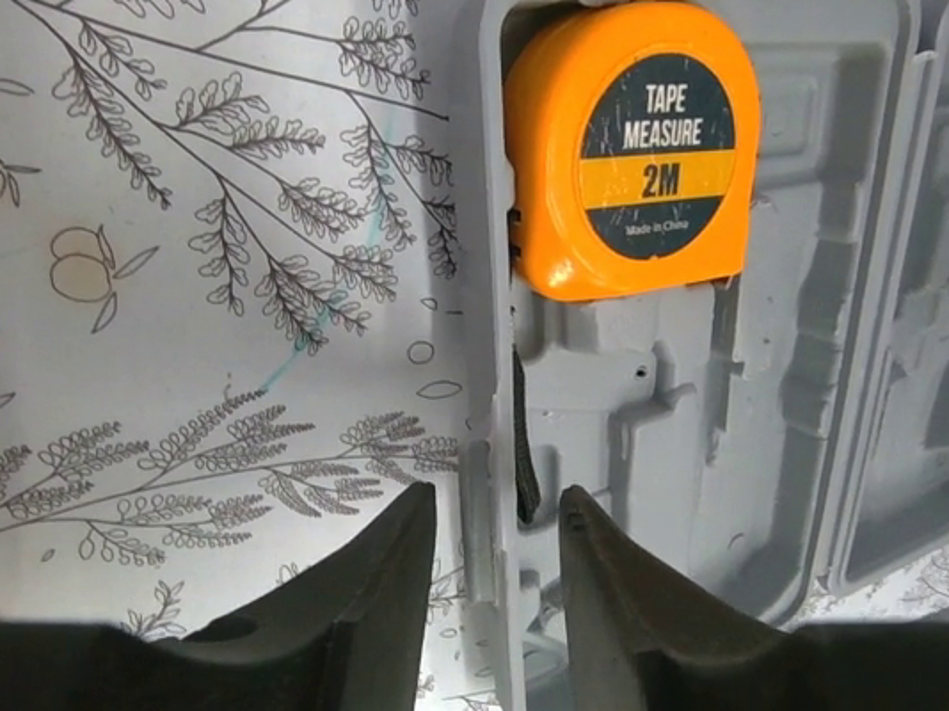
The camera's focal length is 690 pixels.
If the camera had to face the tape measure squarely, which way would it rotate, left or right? right
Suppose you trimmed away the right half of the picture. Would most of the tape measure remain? no
